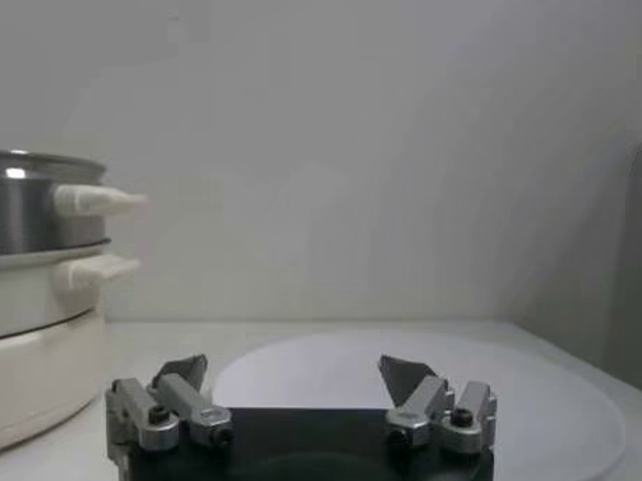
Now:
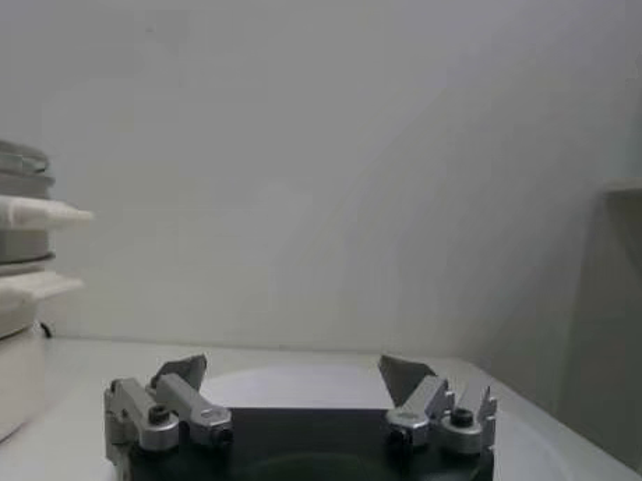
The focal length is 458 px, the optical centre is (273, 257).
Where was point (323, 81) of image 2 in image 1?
[347, 51]
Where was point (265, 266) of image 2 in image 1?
[302, 240]
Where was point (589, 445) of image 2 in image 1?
[639, 391]
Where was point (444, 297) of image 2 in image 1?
[481, 259]
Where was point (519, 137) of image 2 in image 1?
[552, 91]
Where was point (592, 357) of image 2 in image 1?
[636, 310]
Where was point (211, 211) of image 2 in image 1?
[245, 189]
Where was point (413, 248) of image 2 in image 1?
[448, 212]
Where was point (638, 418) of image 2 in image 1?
out of view
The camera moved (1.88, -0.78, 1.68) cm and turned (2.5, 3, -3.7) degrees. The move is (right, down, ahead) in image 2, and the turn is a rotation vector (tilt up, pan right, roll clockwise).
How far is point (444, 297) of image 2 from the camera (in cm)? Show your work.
Match in image 1: (481, 259)
Lens distortion: small
Corrected for the turn = (481, 259) rotated by (-2.5, -3, 3.7) degrees = (452, 291)
Parallax in x = 452 - 444 = 8 px, too small to triangulate
Depth ≈ 70.6 cm
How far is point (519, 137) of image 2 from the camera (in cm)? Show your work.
Match in image 1: (552, 91)
Lens distortion: small
Corrected for the turn = (552, 91) rotated by (-2.5, -3, 3.7) degrees = (526, 135)
Parallax in x = 526 - 519 = 7 px, too small to triangulate
Depth ≈ 68.4 cm
